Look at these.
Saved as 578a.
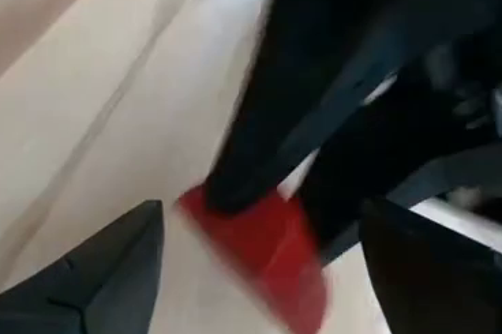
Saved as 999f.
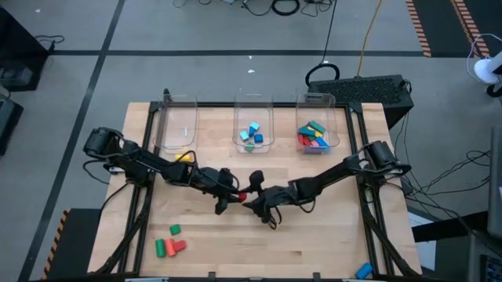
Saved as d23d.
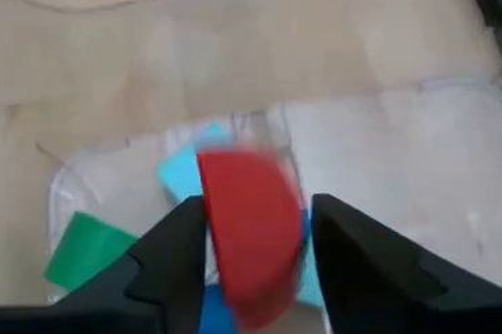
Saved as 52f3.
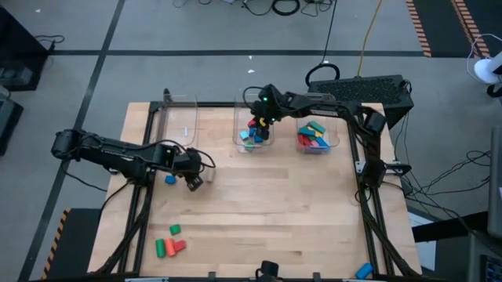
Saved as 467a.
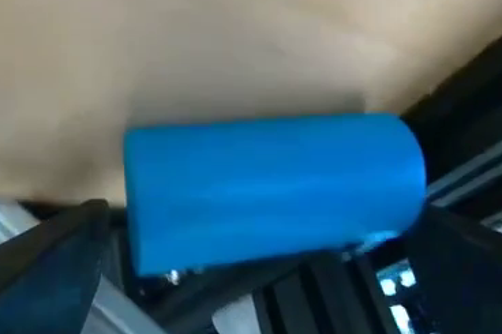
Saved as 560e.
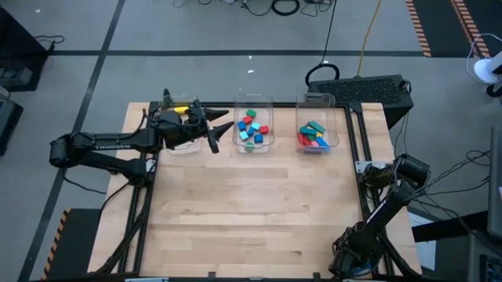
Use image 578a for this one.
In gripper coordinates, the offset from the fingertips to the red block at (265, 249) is 1 millimetre right, 2 millimetres down and 12 millimetres back.
